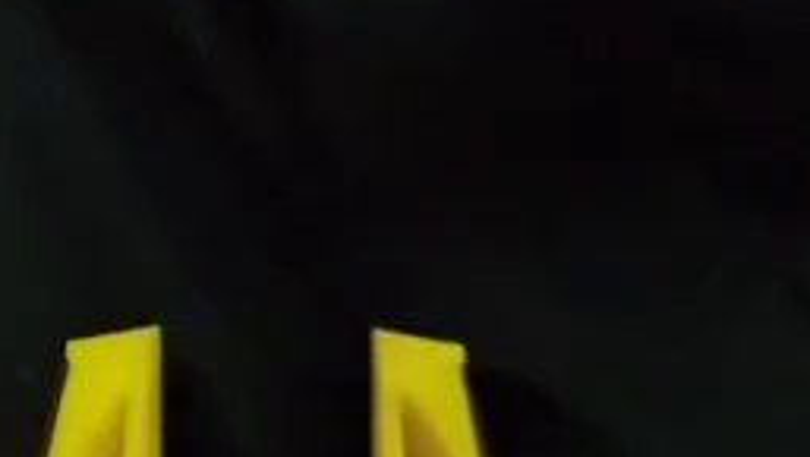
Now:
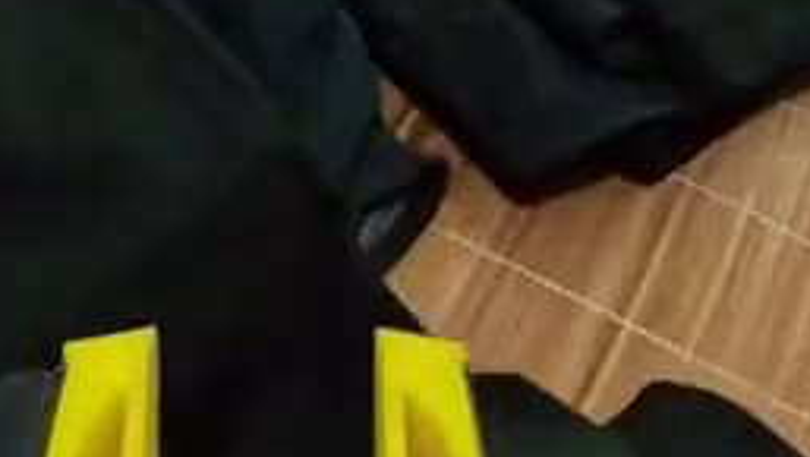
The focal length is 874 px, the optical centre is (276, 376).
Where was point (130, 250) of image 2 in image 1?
out of view
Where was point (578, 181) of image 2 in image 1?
out of view
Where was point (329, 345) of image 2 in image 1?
out of view
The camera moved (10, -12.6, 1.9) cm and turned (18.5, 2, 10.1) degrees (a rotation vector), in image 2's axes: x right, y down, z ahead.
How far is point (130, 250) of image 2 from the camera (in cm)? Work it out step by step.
Same point in image 1: out of view, so can't triangulate
Depth ~ 25.2 cm
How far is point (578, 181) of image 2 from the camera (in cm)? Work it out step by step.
Same point in image 1: out of view, so can't triangulate
Depth ~ 30.0 cm
